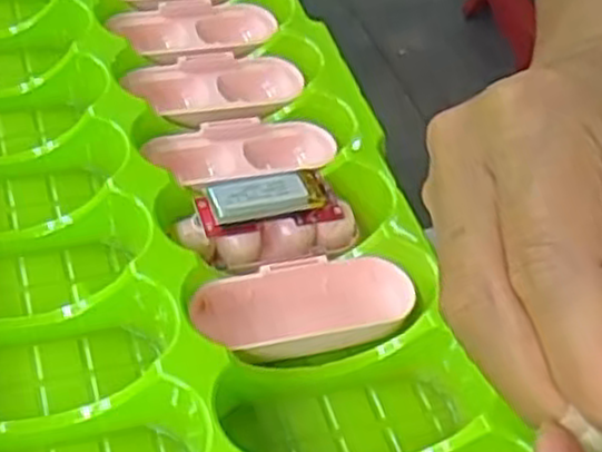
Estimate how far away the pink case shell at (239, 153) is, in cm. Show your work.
Opposite edges: (149, 162), (331, 134)
Actual span ≈ 5.9 cm
Span in the image = √((331 - 149)² + (162 - 134)²) = 184 px
Focal length ≈ 850 px
Distance = focal length × actual span / span in the image = 850 × 5.9 / 184 = 27.3 cm
